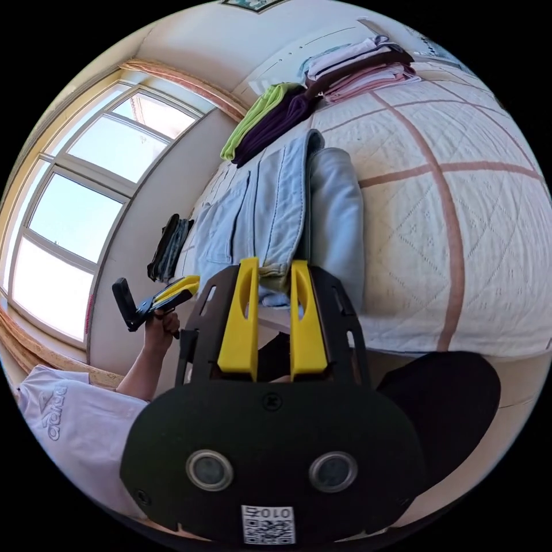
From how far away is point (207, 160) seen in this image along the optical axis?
1.049 meters

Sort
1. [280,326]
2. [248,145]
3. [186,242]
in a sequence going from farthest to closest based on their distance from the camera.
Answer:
[186,242], [248,145], [280,326]

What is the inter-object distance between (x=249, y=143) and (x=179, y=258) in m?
0.566

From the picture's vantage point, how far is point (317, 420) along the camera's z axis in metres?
0.039

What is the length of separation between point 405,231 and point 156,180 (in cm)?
142.3

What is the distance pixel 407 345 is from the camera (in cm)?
10.5

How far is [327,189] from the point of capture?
116mm

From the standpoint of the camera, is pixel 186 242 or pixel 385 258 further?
pixel 186 242

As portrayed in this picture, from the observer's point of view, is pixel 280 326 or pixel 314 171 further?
pixel 280 326

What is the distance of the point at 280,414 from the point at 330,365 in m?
0.030

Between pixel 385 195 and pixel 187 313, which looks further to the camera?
pixel 187 313

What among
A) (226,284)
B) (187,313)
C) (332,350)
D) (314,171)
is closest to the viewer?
(332,350)

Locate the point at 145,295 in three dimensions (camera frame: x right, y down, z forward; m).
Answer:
(-0.891, 0.089, 0.891)

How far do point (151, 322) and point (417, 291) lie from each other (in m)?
0.414

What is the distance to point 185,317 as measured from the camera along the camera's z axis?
3.751ft

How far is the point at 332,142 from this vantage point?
6.80 inches

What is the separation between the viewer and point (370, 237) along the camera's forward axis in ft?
0.371

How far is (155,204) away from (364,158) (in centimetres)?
127.5

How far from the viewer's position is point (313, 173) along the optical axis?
12.8 cm

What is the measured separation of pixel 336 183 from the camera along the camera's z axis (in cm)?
11.2

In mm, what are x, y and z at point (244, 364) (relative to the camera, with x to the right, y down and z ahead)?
(-13, 33, 60)

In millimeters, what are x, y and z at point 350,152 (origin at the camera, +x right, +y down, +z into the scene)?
(89, -154, 142)

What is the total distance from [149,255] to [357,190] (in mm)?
1212
